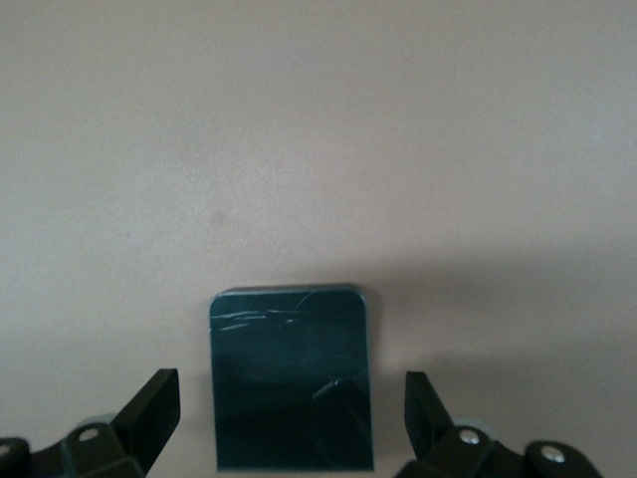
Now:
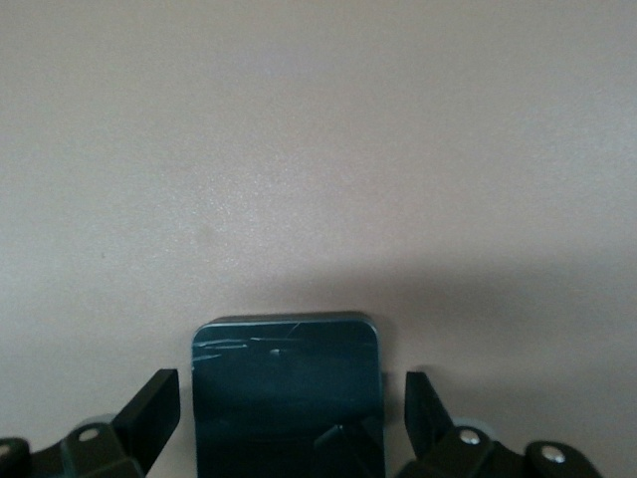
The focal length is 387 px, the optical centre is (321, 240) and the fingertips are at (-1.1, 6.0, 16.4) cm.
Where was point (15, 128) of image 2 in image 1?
[48, 122]
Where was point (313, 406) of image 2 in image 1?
[313, 365]
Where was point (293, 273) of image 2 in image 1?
[294, 251]
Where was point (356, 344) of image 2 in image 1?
[350, 313]
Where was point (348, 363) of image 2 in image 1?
[344, 328]
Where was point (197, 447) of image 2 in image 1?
[215, 407]
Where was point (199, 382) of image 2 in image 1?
[216, 346]
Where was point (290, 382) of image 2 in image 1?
[295, 346]
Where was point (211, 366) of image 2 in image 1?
[225, 334]
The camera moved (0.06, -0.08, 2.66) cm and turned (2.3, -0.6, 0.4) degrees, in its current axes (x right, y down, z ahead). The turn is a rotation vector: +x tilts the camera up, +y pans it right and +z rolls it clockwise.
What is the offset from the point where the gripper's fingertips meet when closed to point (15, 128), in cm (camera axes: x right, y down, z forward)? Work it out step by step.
In image 1: (48, 122)
Lens distortion: small
Corrected for the turn = (48, 122) rotated by (-2.3, 0.6, -0.4) degrees = (56, 141)
Shift in x = 56 − 15 = 41 px
Pixels from centre = 56 − 321 = -265 px
Depth = (focal length × move right − pixels from centre × move ahead) / shift = (387 × 0.06 − (-265) × 2.66) / 41 = (23.22 − (-704.9)) / 41 = 728.12 / 41 = 17.8 cm
Right of the camera ≈ -14.3 cm
Down from the camera ≈ -5.2 cm
From the fingertips = (right, down, depth) − fingertips = (-14.3, -5.2, 17.8) − (-1.1, 6.0, 16.4) = (-13.2, -11.2, 1.4) cm
Between the fingers? no
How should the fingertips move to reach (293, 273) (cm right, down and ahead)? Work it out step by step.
In image 1: (294, 251)
Lens distortion: small
Corrected for the turn = (294, 251) rotated by (-2.3, 0.6, -0.4) degrees = (298, 267)
Shift in y = 267 − 273 = -6 px, too small to triangulate
Depth by eye ≈ 16.2 cm
Right of the camera = (x − centre x) × depth / focal length = (293 − 321) × 16.2 / 387 = -1.2 cm
Down from the camera = (y − centre y) × depth / focal length = (273 − 240) × 16.2 / 387 = 1.4 cm
From the fingertips = (right, down, depth) − fingertips = (-1.2, 1.4, 16.2) − (-1.1, 6.0, 16.4) = (-0.1, -4.6, -0.2) cm
Between the fingers? no
